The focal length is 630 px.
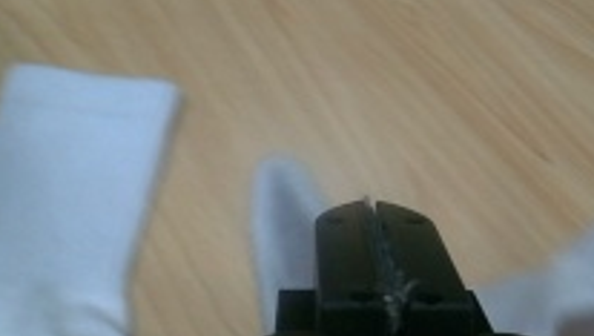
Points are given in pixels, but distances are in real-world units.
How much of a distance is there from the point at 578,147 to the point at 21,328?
237 mm

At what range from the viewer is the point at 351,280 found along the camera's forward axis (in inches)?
3.22

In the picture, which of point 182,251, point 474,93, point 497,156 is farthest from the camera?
point 474,93

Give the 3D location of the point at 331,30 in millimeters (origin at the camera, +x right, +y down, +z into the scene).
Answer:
(17, -65, 305)

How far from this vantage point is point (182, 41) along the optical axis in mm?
291

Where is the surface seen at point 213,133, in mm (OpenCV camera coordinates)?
(-34, -14, 263)

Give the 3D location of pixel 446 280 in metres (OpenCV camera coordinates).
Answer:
(0.020, 0.015, 0.081)

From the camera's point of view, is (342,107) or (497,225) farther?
(342,107)

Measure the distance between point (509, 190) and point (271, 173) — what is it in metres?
0.10

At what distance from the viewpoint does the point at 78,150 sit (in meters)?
0.25

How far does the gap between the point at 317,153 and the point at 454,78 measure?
81mm

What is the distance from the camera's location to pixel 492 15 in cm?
32.3

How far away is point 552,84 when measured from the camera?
0.30m

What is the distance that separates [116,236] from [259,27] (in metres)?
0.13

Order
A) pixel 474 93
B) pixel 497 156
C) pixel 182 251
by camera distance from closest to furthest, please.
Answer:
pixel 182 251 → pixel 497 156 → pixel 474 93

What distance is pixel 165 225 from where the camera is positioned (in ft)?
0.77

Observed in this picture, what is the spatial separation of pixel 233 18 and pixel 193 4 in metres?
0.02

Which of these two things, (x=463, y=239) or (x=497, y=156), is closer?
(x=463, y=239)

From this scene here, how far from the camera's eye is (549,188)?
10.35 inches

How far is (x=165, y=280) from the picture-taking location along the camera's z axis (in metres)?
0.22

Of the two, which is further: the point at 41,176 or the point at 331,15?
the point at 331,15

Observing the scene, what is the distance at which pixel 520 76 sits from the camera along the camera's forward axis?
30.0 centimetres

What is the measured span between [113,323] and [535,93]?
8.38 inches
